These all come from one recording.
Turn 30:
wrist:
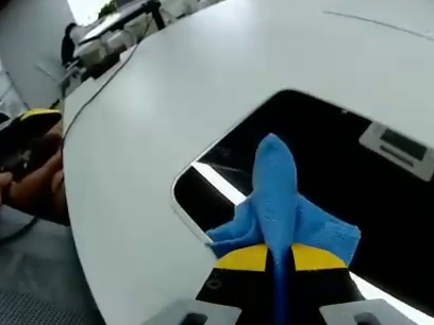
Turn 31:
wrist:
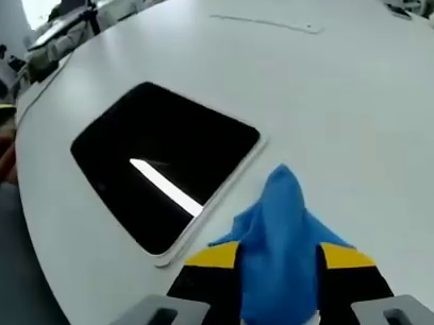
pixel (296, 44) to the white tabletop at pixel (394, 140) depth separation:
0.151 metres
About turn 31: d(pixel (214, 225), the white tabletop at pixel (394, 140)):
0.205 metres
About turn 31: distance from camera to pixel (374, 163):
0.178 metres
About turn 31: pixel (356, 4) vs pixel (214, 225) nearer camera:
Pixel (214, 225)
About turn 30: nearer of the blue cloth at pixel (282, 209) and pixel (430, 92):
The blue cloth at pixel (282, 209)
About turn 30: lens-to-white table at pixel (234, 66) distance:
0.296 metres
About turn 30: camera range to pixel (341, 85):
0.203 metres
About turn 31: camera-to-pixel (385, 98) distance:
0.226 metres
